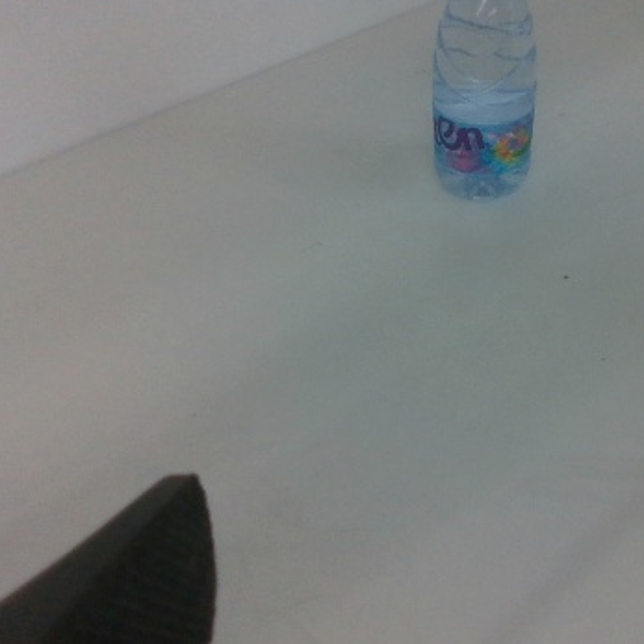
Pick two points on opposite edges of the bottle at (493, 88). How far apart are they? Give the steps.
Physical size: about 6.4 cm
Opposite edges: (433, 88), (535, 88)
Size in pixels = 535 - 433 = 102 px
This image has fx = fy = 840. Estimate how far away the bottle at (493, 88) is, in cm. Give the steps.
Distance from the camera = focal length * physical size / size in pixels = 840 * 6.4 / 102 = 52.7 cm
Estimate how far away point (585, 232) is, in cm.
54.3
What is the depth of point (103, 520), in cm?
39.4
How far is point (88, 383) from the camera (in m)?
0.462
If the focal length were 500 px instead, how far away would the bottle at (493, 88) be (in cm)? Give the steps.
Distance from the camera = focal length * physical size / size in pixels = 500 * 6.4 / 102 = 31.4 cm
